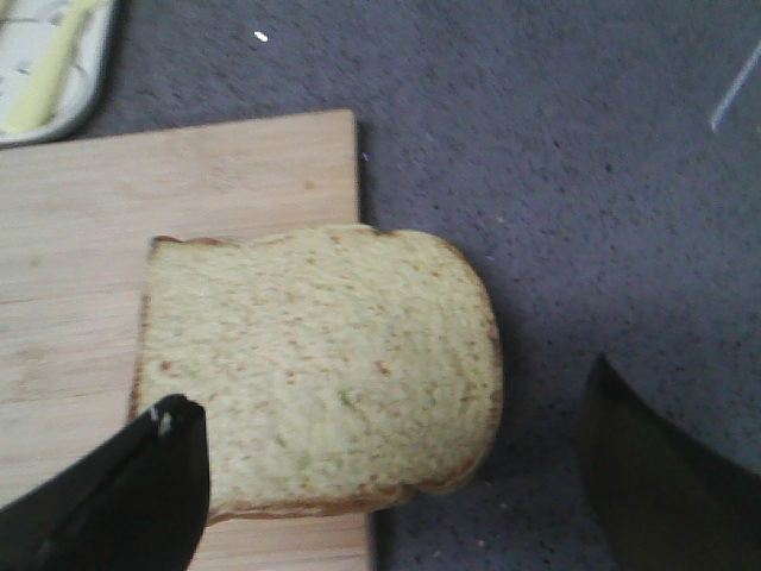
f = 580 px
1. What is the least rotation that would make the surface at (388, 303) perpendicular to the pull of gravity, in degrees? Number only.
2
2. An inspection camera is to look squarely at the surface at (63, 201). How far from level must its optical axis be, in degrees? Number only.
88
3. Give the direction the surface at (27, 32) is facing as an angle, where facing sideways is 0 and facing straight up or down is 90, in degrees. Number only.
87
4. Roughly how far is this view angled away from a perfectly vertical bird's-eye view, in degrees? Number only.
21
